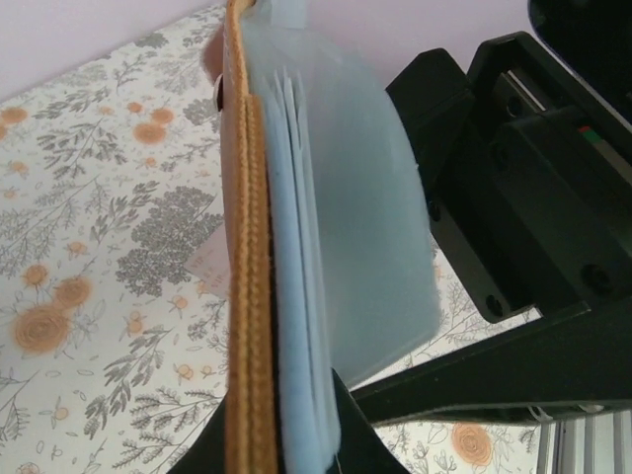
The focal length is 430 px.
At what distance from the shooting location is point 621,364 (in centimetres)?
8.8

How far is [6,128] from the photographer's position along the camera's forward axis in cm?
46.8

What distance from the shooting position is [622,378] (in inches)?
3.45

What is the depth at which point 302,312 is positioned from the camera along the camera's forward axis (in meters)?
0.070

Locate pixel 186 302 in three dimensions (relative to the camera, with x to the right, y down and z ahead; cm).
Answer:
(-12.6, 6.4, 40.5)

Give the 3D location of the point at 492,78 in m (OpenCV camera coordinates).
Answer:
(0.055, -0.050, 0.138)

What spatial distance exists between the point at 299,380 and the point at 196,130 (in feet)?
1.784

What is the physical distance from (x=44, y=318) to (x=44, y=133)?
0.245m

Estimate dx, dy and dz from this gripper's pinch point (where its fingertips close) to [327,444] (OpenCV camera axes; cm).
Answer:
(0.7, -0.4, -3.2)

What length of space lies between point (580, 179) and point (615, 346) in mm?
40

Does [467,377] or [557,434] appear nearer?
[467,377]

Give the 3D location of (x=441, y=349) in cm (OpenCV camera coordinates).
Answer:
(13.1, 11.8, 46.1)

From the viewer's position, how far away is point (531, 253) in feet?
0.460

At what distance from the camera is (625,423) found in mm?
470

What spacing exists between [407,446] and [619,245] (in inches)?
13.58

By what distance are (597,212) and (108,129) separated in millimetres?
541

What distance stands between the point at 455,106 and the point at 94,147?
0.475m

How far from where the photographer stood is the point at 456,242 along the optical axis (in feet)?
0.533

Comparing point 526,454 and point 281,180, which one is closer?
point 281,180

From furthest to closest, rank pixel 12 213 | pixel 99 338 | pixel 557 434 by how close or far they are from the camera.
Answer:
pixel 557 434 > pixel 12 213 > pixel 99 338

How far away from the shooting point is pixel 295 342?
67 millimetres

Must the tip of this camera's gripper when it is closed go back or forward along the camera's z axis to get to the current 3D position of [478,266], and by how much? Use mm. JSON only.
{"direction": "forward", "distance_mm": 59}

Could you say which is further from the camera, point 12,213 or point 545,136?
point 12,213

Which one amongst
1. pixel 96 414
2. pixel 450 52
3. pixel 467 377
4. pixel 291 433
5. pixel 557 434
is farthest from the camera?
pixel 450 52

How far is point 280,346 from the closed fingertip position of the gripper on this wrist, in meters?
0.033

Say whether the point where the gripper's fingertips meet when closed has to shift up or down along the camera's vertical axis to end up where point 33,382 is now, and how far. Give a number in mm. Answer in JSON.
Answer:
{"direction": "down", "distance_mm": 83}

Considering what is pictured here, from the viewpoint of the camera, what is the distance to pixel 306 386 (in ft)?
0.215
